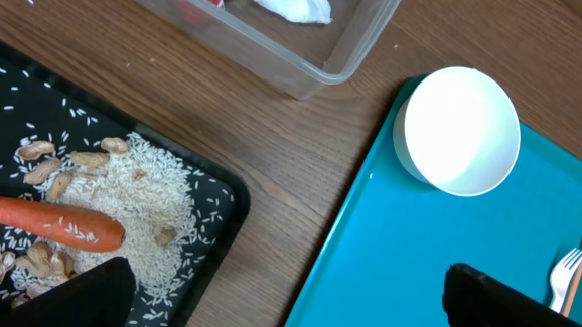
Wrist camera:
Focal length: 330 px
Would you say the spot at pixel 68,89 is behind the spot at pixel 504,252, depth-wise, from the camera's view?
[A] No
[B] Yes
A
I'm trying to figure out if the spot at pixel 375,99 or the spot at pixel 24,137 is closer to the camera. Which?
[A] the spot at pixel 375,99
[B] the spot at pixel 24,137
B
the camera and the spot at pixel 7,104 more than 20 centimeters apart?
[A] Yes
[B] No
A
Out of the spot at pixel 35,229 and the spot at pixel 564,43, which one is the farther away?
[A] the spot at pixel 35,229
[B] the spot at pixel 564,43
B
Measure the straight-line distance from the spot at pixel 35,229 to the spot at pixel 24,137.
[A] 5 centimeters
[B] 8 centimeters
B
